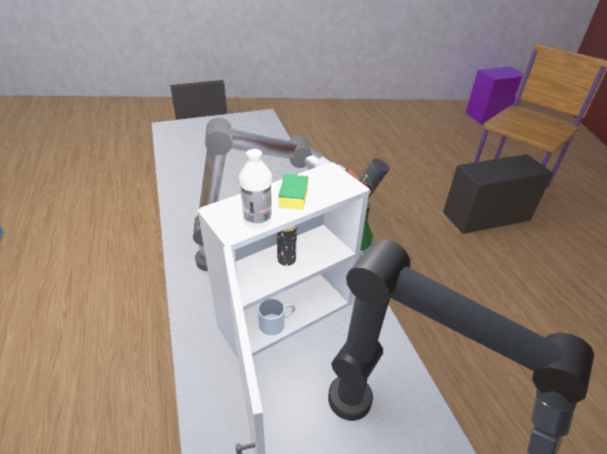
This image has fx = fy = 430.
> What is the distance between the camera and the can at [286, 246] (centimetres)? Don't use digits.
One hundred twelve centimetres
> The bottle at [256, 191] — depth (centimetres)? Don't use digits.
Ninety centimetres
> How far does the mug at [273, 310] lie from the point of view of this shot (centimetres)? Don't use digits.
One hundred thirty centimetres
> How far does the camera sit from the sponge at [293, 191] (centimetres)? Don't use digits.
One hundred one centimetres
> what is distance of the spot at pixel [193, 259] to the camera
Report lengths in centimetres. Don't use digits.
One hundred fifty-one centimetres
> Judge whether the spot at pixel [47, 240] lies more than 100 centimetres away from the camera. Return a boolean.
True
